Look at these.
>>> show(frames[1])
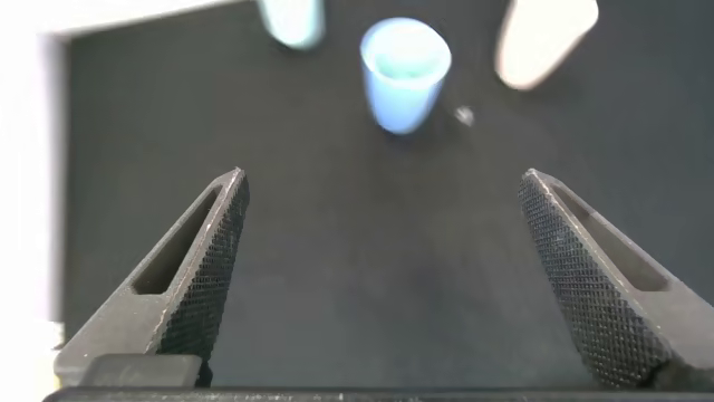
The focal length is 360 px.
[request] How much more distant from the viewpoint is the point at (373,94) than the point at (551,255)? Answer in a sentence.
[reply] My estimate is 0.261 m.
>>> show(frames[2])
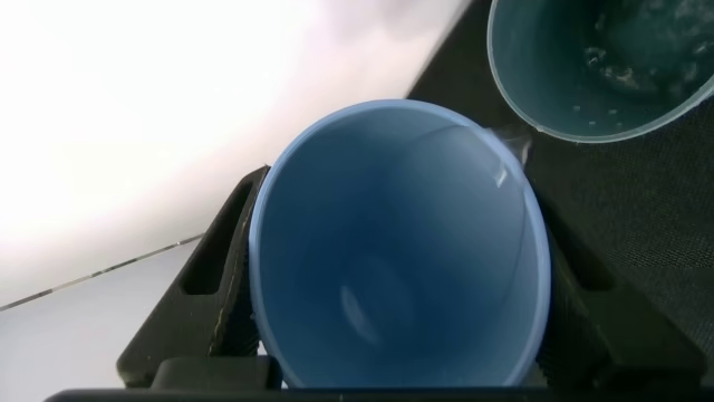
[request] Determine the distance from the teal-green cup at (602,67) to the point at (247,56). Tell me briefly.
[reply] About 0.193 m apart.
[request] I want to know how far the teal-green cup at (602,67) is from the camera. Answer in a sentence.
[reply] I'd estimate 0.178 m.
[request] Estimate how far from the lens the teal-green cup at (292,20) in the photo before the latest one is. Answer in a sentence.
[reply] The camera is 0.437 m from the teal-green cup at (292,20) in the photo before the latest one.
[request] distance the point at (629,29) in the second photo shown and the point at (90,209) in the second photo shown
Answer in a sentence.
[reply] They're about 0.366 m apart.
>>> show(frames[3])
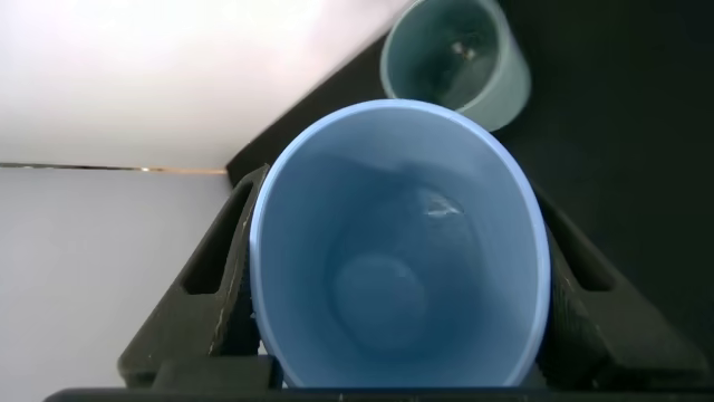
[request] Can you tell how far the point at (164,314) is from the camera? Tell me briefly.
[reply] 0.070 m.
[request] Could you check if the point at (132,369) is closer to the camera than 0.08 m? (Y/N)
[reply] Y.
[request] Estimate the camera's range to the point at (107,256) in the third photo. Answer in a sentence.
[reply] It's roughly 0.353 m from the lens.
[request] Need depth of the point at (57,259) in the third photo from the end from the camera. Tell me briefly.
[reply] 0.380 m from the camera.
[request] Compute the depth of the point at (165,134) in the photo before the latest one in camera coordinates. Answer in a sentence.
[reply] That's 0.245 m.
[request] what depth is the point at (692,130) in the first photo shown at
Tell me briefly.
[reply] 0.417 m.
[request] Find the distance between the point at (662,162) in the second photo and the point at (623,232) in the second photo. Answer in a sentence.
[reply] My estimate is 0.047 m.
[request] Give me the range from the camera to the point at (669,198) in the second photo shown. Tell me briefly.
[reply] 0.186 m, roughly.
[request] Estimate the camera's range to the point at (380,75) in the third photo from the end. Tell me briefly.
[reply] 0.326 m or so.
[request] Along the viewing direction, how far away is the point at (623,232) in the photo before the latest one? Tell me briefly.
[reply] 0.211 m or so.
